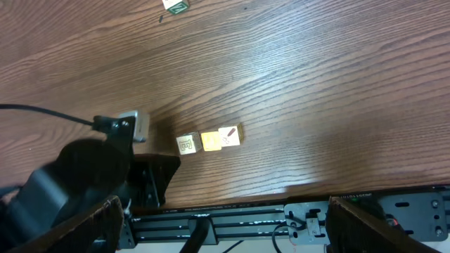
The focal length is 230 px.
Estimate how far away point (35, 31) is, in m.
0.465
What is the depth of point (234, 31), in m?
0.353
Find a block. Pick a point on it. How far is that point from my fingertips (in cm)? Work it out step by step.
Where the fingertips would meet: pixel (222, 209), depth ≈ 9.5 cm
Block: pixel (188, 140), depth ≈ 37.8 cm
Forward = object depth − fingertip depth = 37.8 − 9.5 = 28.3 cm
Right of the fingertips ≈ -5.8 cm
Down from the fingertips ≈ -0.9 cm
Total distance = √(forward² + right² + down²) = √(28.3² + (-5.8)² + (-0.9)²) = 28.9 cm
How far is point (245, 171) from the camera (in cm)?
38.6
